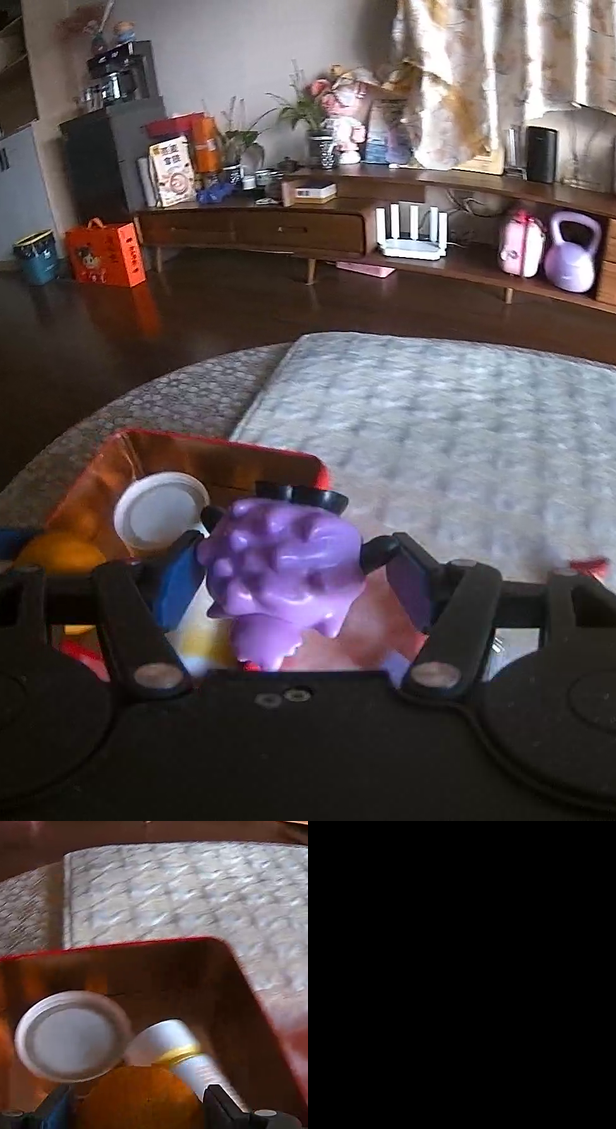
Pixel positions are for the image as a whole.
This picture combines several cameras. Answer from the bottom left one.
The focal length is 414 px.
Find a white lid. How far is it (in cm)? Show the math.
Location: (72, 1036)
Edge pixels: (17, 1055), (127, 1019)
Apparent span = √((127 - 17)² + (1055 - 1019)²) = 116 px
Physical span ≈ 7.8 cm
Depth = focal length × physical span / apparent span = 414 × 7.8 / 116 = 27.8 cm
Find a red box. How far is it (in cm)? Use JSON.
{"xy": [230, 980], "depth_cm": 29.6}
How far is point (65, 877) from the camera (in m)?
0.465
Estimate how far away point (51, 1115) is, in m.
0.118
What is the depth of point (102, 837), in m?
1.628
